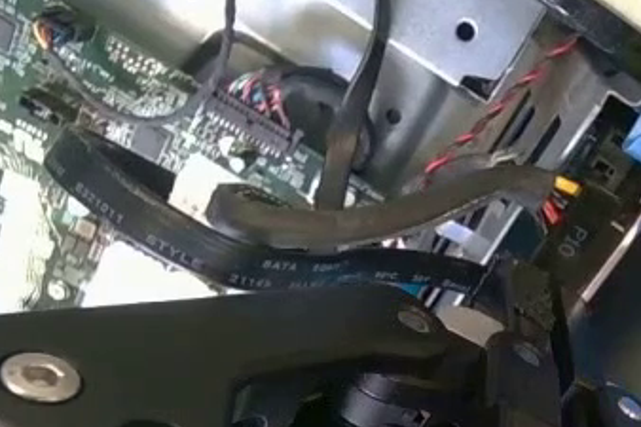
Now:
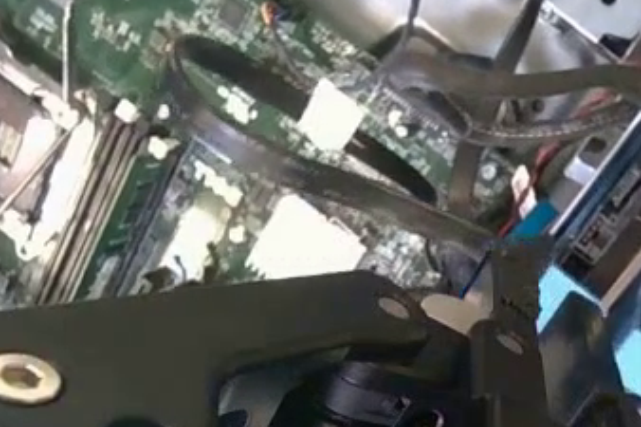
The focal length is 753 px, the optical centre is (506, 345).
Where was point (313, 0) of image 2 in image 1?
[98, 5]
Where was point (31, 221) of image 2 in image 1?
out of view
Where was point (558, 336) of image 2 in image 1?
out of view
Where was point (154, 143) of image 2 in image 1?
out of view
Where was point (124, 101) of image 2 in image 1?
out of view
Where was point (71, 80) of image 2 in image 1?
out of view
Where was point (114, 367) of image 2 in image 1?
on the gripper
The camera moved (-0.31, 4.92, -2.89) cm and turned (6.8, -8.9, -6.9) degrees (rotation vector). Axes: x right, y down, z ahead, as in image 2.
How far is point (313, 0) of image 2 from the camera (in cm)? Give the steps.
Same point in image 1: (98, 5)
Lens distortion: small
With the camera's turn undone = (98, 5) rotated by (-6.8, 8.9, 6.9) degrees = (286, 90)
Disparity in y = 90 - 0 = 90 px
Pixels from centre = 90 - 345 = -255 px
Depth = (focal length * move down - pixels from centre * move ahead) / disparity = (753 * 4.92 - (-255) * (-2.89)) / 90 = (3704.76 - 736.95) / 90 = 2967.81 / 90 = 33.0 cm
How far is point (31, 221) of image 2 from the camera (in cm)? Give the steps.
Same point in image 1: out of view, so can't triangulate
Estimated depth ~ 37.6 cm
